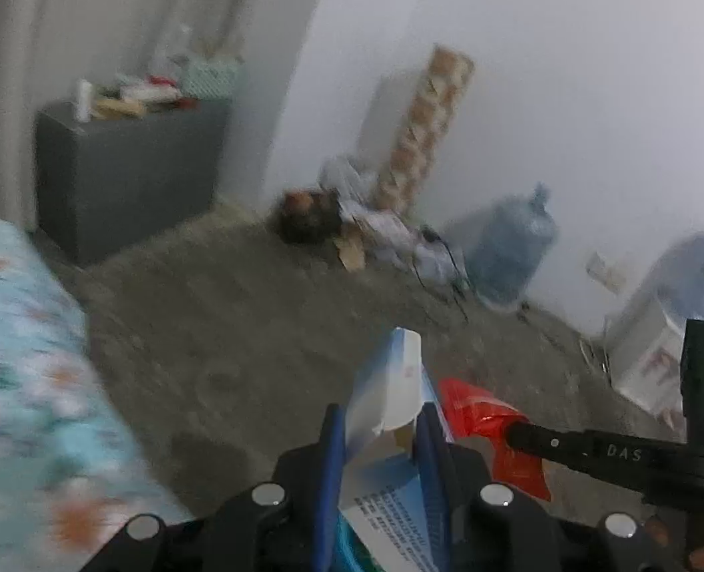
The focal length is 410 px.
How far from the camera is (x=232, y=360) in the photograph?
95.3 centimetres

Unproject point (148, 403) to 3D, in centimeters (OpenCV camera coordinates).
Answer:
(-43.5, 23.9, 77.3)

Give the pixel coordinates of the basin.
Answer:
(357,565)

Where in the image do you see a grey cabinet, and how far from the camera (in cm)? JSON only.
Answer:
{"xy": [128, 172], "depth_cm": 100.0}

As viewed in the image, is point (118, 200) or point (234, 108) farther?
point (234, 108)

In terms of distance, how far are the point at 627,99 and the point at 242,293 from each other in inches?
62.39

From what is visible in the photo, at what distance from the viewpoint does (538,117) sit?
4.732 feet

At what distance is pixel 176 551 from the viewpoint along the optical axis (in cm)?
6.2

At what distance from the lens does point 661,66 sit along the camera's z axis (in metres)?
1.100

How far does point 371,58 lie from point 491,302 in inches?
44.68

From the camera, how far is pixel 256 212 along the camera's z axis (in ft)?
4.980

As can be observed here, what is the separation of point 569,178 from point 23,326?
1743 millimetres

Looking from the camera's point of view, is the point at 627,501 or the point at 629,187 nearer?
the point at 627,501

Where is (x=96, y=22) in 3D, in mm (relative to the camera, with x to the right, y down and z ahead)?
(-768, -806, 866)

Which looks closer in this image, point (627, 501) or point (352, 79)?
point (627, 501)

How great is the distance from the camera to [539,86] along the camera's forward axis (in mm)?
1390

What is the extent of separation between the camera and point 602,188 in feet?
4.673

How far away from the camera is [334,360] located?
1.067m

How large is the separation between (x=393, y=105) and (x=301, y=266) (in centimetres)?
88.9
